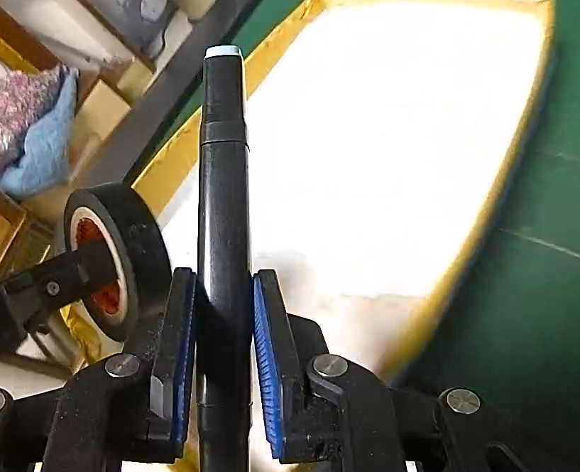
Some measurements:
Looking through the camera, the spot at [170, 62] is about 38.0 centimetres away.
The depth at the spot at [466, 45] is 23.7 centimetres.
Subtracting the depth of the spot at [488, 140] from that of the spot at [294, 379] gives -12.9 centimetres.
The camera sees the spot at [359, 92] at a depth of 26.0 centimetres.
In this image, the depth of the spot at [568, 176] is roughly 18.7 centimetres.
